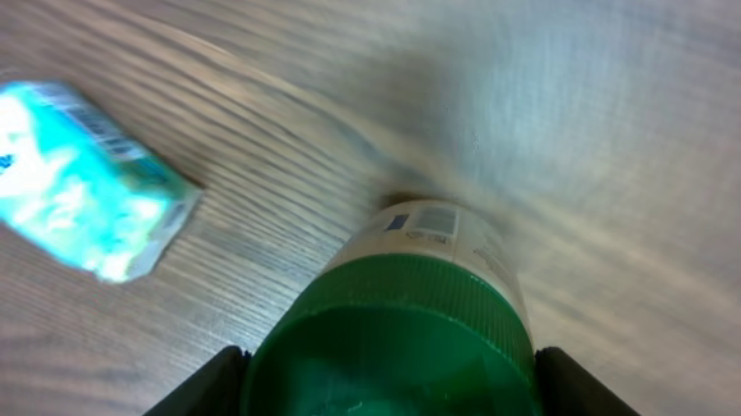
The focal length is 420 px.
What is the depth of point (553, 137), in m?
0.174
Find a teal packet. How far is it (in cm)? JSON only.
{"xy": [97, 201], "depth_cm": 15.9}
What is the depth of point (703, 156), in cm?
17.2
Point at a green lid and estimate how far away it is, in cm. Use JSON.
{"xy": [393, 361], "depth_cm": 7.7}
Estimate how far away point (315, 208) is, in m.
0.186
